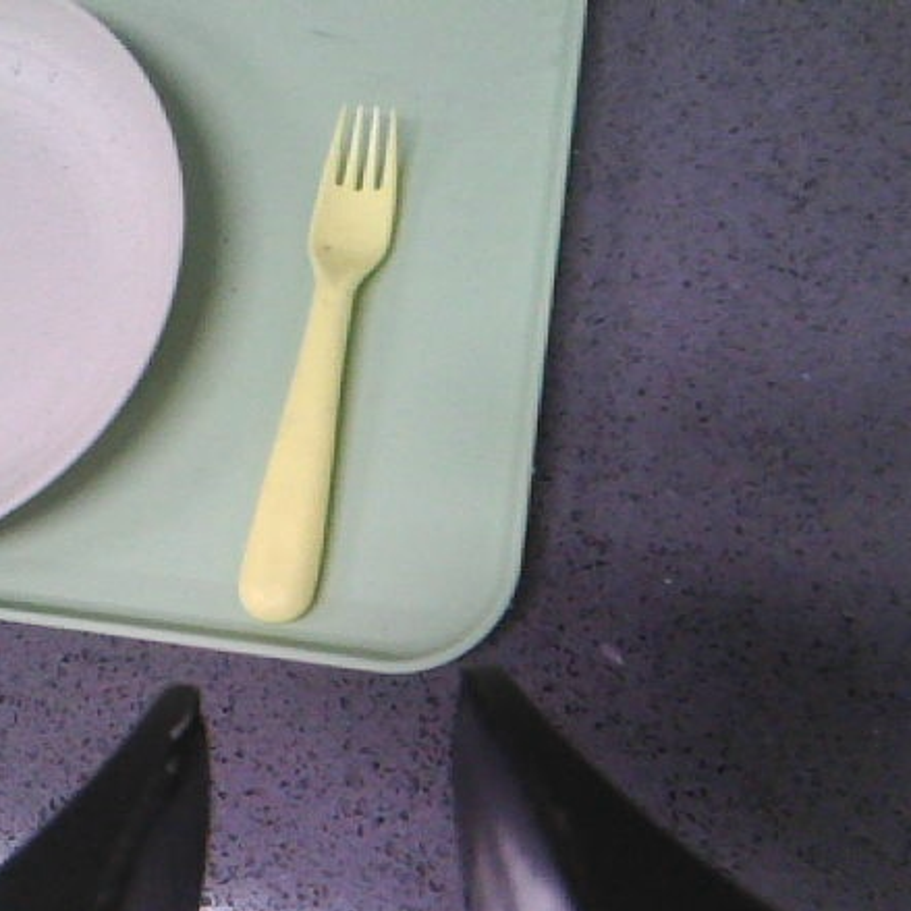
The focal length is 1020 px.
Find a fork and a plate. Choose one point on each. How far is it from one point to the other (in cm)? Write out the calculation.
Fork: at (360, 177), depth ≈ 32.3 cm
Plate: at (32, 223), depth ≈ 32.9 cm
Difference in the image plane ≈ 10.6 cm
Depth difference = 32.9 − 32.3 = 0.6 cm
Straight-line distance = √(difference in the image plane² + depth difference²) = √(10.6² + 0.6²) = 10.6 cm
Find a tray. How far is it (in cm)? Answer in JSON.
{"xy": [129, 548], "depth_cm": 30.3}
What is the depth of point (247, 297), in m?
0.318
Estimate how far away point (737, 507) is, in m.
0.285
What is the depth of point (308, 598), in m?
0.287
